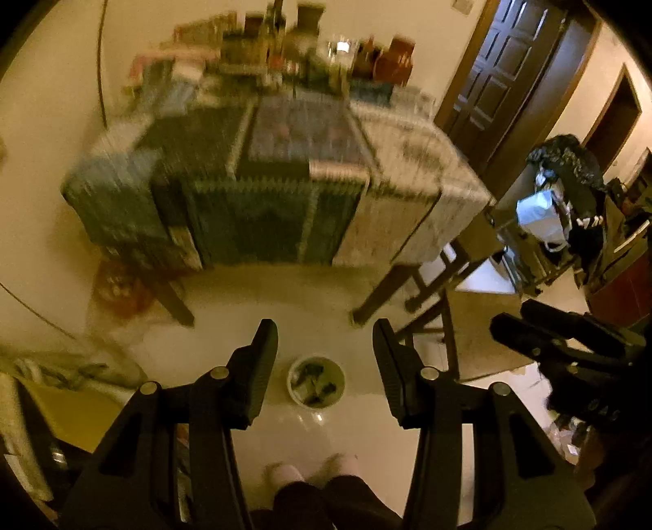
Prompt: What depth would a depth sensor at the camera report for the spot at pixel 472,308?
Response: 23.5 in

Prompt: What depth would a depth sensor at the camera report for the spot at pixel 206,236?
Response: 14.9 in

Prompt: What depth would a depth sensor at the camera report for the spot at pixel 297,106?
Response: 17.3 in

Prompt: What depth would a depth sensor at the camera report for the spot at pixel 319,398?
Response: 29.1 in

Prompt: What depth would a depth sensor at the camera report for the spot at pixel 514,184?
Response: 53.0 in

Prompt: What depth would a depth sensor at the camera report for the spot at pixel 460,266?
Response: 29.8 in

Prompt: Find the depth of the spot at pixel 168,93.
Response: 14.9 in

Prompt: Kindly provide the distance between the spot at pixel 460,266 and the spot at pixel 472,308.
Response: 7.9 in

